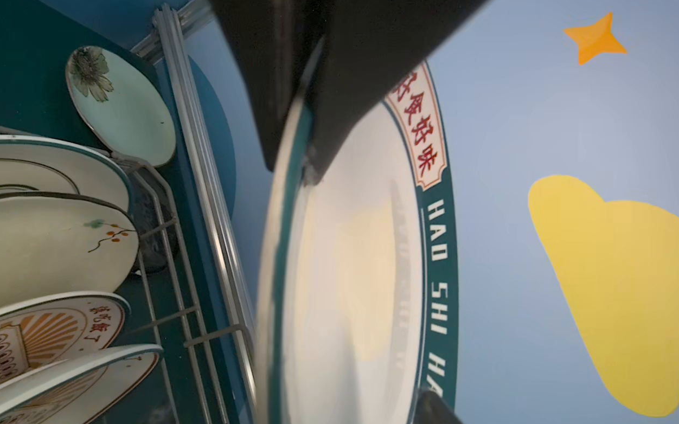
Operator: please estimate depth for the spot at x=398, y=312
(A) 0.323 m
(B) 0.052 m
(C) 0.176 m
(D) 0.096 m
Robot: (C) 0.176 m
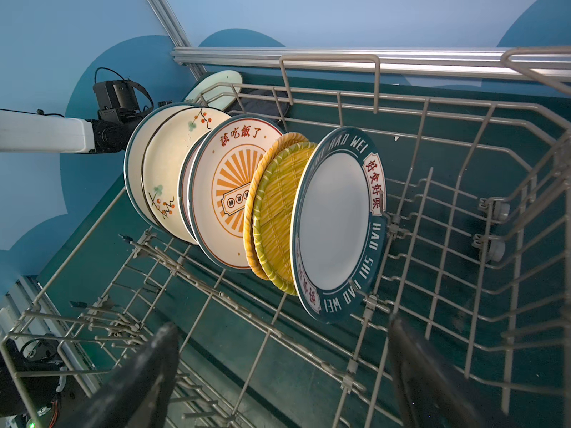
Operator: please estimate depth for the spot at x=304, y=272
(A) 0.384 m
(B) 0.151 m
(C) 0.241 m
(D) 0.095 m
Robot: (C) 0.241 m
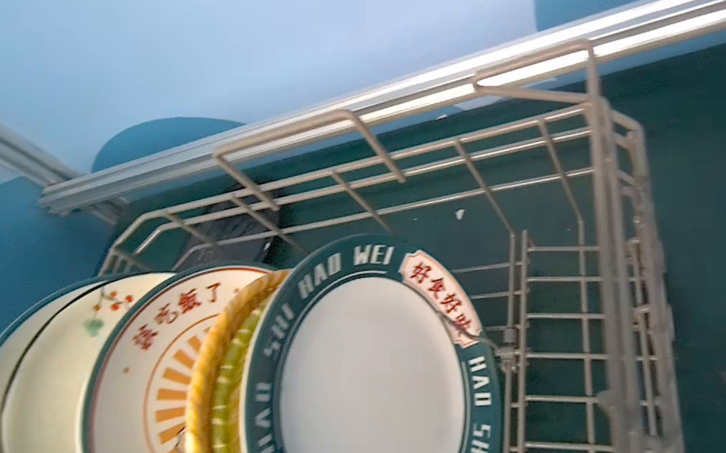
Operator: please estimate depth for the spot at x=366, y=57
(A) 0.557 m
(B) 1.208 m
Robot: (A) 0.557 m
